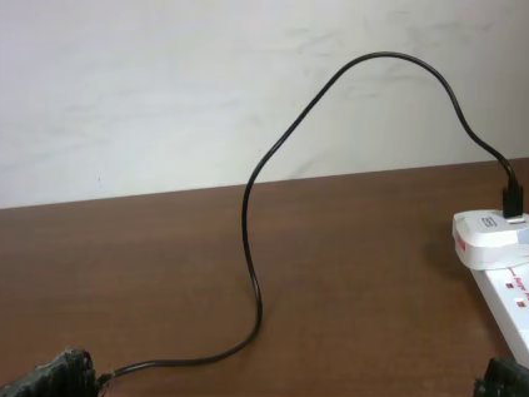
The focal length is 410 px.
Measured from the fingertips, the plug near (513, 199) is 32 centimetres away.
